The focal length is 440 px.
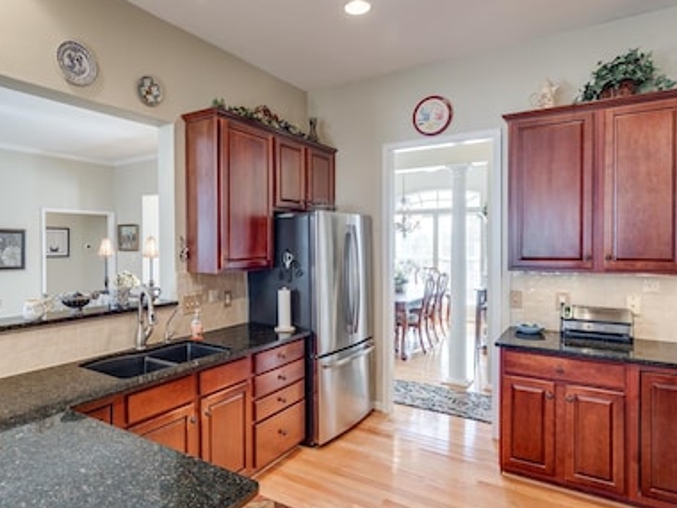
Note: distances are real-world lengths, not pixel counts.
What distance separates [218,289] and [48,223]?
17.1 feet

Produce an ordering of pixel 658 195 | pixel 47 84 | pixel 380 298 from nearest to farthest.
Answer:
pixel 47 84
pixel 658 195
pixel 380 298

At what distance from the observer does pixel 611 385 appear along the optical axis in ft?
8.75

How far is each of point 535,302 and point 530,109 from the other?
1.41 metres

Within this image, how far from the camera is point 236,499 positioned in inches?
44.0

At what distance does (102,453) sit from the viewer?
1317 mm

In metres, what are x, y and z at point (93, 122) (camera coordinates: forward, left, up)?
(4.89, 2.86, 1.53)

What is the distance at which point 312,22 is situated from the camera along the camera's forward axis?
2936mm

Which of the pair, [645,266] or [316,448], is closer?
[645,266]

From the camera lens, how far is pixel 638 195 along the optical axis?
2.82m

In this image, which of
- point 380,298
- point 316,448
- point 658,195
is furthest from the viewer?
point 380,298

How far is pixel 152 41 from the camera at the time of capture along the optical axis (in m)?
2.76

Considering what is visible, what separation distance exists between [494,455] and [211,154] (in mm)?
2882

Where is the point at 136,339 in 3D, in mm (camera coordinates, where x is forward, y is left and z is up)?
(2626, 1245, -519)

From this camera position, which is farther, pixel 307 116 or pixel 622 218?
pixel 307 116

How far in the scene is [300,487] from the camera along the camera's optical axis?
2.84 meters

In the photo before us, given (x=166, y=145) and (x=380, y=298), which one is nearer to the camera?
(x=166, y=145)

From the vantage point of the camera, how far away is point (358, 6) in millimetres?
2757

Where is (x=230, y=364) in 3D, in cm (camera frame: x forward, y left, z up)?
(263, 66, -66)

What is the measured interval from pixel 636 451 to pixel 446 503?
1.08 metres

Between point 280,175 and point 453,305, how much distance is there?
2.60 meters

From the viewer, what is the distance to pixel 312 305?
3.33m

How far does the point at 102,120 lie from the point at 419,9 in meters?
3.78
